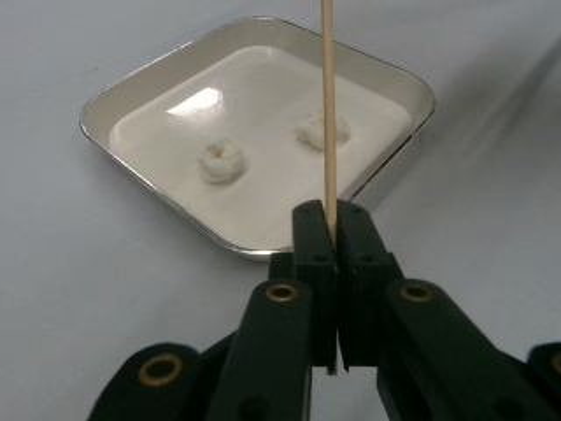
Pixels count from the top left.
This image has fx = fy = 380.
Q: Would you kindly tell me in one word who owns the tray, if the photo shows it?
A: Unknown
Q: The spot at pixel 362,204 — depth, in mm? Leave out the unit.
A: 183
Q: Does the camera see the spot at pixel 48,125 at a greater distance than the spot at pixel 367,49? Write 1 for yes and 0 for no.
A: 0
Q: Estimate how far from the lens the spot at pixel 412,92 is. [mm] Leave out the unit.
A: 217
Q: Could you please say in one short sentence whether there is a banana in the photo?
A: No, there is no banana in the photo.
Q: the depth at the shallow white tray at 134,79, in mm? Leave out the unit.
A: 220
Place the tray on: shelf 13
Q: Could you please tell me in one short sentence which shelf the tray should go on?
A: The tray should go on shelf 13.
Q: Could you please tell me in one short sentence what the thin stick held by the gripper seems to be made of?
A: It seems to be made of wood or bamboo.
